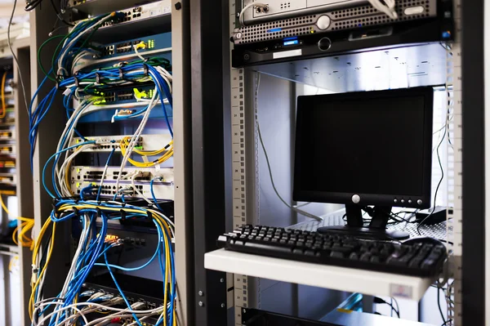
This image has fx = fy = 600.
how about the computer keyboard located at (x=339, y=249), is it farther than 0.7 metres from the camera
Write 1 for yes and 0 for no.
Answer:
1
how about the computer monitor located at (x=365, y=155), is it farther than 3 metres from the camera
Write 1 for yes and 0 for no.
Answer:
0
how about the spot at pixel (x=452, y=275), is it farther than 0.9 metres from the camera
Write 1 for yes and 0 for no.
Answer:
1
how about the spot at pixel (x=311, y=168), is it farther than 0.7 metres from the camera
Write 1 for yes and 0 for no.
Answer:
1
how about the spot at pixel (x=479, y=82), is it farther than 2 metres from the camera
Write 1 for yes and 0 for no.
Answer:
0
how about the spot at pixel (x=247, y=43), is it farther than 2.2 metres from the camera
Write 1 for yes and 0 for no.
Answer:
0
